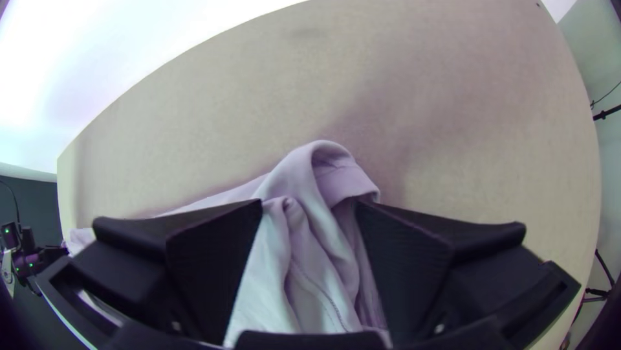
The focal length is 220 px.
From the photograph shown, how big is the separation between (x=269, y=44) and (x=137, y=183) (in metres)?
0.211

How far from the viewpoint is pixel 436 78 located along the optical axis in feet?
0.445

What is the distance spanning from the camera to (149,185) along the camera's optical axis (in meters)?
0.191

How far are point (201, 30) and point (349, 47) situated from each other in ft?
0.548

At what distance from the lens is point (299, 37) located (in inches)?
6.55

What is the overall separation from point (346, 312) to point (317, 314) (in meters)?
0.018

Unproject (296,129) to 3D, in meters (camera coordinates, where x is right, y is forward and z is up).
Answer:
(-0.009, 0.157, 0.013)

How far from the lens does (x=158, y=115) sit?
0.200 meters

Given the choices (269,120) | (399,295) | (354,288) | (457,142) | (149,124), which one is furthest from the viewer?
(149,124)

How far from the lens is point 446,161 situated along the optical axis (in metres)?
0.128

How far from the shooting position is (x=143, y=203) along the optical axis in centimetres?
19.2

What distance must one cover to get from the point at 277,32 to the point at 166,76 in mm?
140

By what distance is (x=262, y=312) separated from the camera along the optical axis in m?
0.116

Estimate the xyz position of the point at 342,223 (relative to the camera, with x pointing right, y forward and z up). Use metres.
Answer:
(0.018, 0.116, -0.042)

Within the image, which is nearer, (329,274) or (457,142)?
(329,274)

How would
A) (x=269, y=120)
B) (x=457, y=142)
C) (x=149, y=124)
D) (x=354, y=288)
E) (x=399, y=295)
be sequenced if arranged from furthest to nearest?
(x=149, y=124), (x=269, y=120), (x=457, y=142), (x=354, y=288), (x=399, y=295)

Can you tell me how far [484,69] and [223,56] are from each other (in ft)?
0.742

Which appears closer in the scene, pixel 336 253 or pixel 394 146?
pixel 336 253

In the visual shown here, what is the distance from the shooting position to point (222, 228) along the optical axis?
0.066 m

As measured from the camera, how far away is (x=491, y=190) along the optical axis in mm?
116

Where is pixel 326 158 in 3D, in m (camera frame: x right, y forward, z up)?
(0.010, 0.121, -0.006)

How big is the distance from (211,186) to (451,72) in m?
0.208
